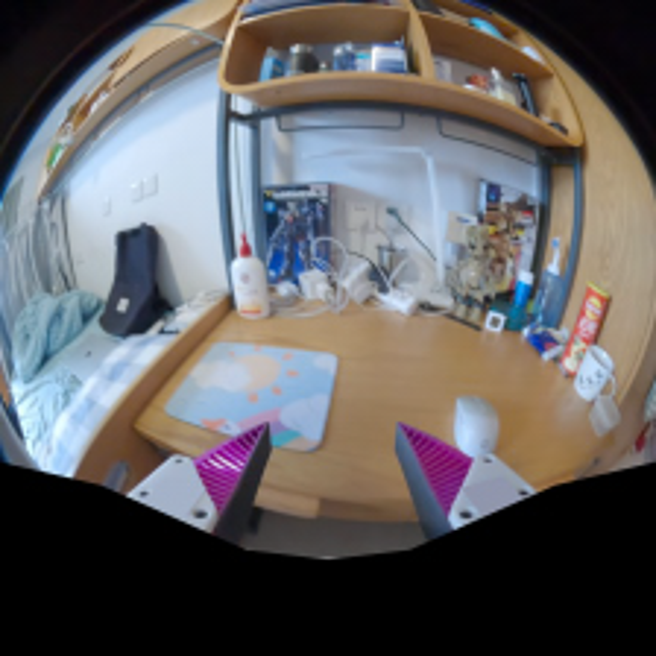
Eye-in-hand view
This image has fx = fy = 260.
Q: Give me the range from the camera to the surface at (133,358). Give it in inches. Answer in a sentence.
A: The z-distance from the camera to the surface at (133,358) is 19.7 inches.
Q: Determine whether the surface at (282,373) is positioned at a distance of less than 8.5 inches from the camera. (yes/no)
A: no
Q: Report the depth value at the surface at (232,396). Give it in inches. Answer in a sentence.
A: From where the picture was taken, the surface at (232,396) is about 14.9 inches away.
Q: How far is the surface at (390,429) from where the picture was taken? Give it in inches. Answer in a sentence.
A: In camera coordinates, the surface at (390,429) has a depth of 12.8 inches.
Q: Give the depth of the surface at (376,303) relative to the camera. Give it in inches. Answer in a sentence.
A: Seen from the camera, the surface at (376,303) lies at a depth of 25.7 inches.
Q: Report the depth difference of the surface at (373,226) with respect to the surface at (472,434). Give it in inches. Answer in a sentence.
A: The surface at (373,226) sits deeper in the scene than the surface at (472,434), by 16.2 inches.
